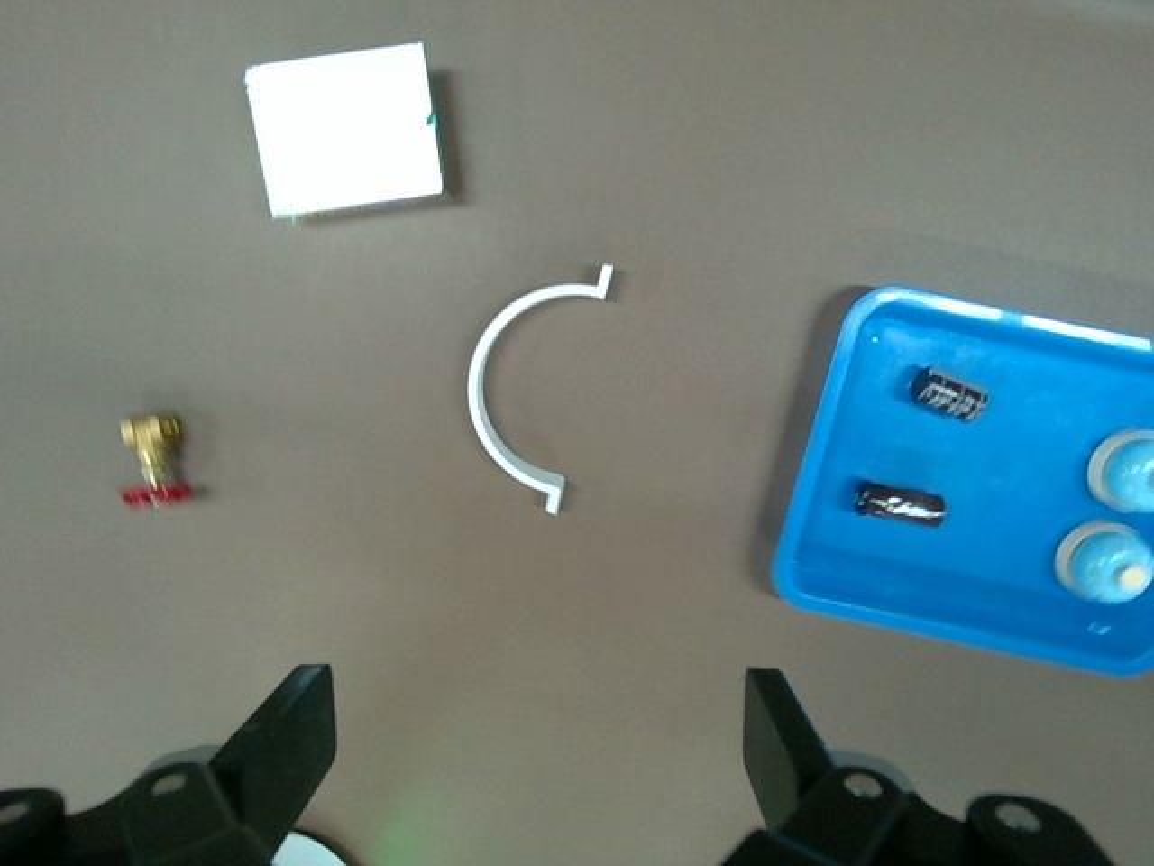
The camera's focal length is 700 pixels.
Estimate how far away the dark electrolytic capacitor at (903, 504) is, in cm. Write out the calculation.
Real span: about 6.9 cm
Edge pixels: (856, 496), (945, 512)
Span in pixels = sqrt((945 - 856)^2 + (512 - 496)^2) = 90 px
Depth = focal length * real span / span in pixels = 700 * 6.9 / 90 = 53.7 cm
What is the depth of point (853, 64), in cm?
50.7
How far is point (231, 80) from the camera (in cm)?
52.8
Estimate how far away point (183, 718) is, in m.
0.651
